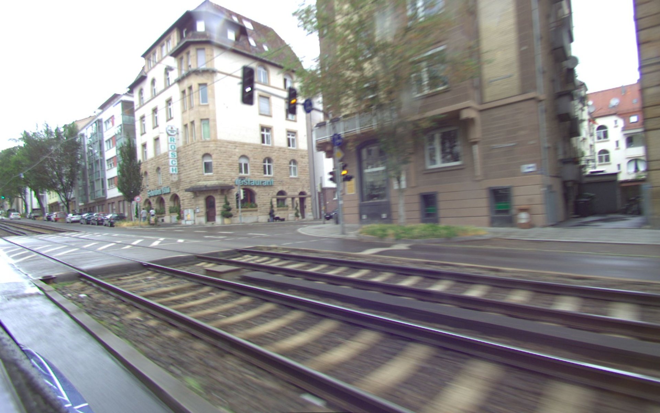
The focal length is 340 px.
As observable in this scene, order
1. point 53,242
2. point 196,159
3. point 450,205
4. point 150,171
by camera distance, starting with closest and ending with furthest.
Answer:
point 53,242 < point 450,205 < point 196,159 < point 150,171

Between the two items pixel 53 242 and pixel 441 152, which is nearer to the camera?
pixel 53 242

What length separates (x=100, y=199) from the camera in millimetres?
55658

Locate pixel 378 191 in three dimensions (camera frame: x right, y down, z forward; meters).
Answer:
(3.16, -0.78, 20.04)

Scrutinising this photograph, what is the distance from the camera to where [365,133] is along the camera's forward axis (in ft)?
63.1

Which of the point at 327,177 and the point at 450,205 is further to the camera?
the point at 327,177

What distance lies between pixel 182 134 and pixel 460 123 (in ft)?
91.2

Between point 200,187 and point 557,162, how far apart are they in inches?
1101

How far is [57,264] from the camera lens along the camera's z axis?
8.01 meters

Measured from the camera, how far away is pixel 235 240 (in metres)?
11.6

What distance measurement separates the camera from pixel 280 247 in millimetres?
10014

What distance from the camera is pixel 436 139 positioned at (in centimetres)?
1653

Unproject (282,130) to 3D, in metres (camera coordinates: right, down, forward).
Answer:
(-4.81, -8.19, 38.77)

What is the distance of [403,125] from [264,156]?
28569 millimetres

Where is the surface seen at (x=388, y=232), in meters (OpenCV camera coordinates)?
(2.37, 0.97, 12.79)

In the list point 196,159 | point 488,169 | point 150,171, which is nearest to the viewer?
point 488,169

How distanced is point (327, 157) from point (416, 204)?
92.1 ft

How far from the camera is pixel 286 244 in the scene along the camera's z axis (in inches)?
396

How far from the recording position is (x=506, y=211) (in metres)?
14.4

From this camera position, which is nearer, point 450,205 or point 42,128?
point 450,205

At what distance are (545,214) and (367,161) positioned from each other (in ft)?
29.8

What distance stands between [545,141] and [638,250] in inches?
291

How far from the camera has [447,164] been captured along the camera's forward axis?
1611cm
